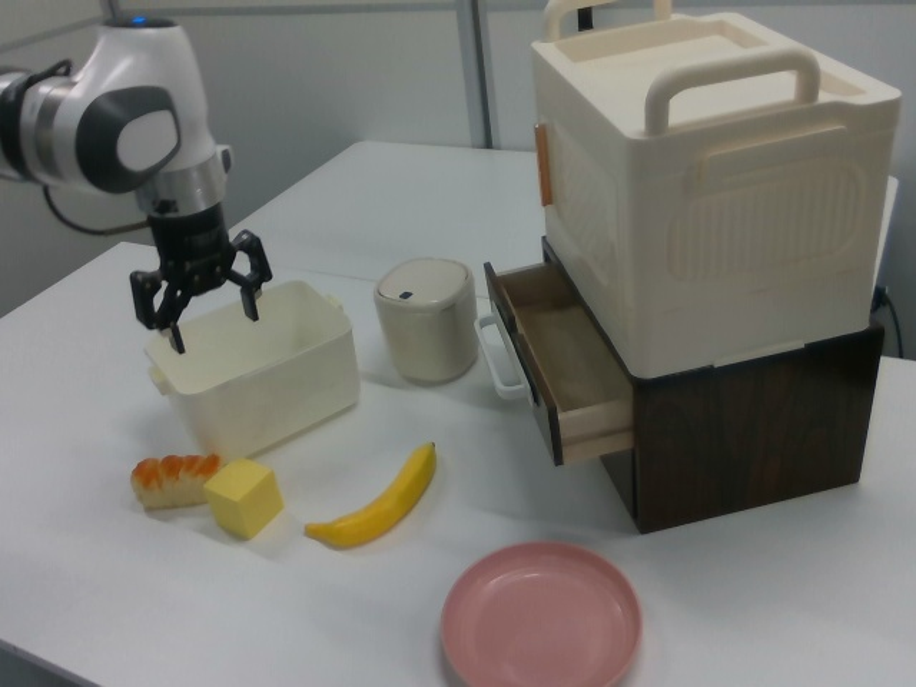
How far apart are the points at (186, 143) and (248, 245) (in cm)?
15.6
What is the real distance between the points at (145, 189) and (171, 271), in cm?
9.8
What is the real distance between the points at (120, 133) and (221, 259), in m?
0.228
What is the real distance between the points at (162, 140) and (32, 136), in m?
0.105
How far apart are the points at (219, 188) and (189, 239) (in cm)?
6.1
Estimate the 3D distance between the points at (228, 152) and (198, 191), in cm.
10.6
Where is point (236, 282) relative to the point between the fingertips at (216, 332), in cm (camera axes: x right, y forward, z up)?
3.1, -3.0, 5.5
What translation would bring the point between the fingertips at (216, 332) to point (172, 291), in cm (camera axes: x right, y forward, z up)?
-3.5, -4.7, 4.5
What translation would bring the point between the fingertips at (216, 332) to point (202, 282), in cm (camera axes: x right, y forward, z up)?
-0.1, -5.3, 5.4
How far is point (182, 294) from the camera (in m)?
0.923
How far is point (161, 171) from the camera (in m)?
0.835
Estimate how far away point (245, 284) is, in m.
0.977
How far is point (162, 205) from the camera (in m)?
0.845
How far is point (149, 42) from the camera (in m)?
0.768
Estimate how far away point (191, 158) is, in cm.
83.8
